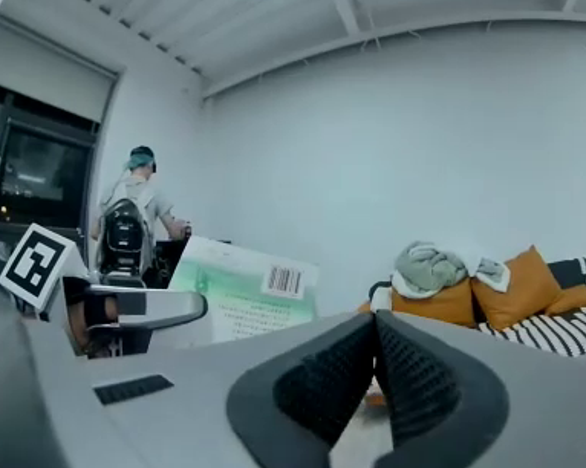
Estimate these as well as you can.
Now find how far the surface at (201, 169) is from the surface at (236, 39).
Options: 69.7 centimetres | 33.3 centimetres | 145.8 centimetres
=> 145.8 centimetres
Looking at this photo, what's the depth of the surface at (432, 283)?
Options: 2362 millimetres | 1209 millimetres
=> 1209 millimetres
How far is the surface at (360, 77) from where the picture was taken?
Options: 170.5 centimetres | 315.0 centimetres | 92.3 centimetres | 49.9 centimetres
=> 170.5 centimetres
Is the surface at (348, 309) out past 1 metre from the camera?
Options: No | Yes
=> Yes
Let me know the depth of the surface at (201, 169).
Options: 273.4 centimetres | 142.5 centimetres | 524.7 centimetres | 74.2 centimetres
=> 273.4 centimetres
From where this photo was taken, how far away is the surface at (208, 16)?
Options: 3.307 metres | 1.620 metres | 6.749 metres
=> 1.620 metres
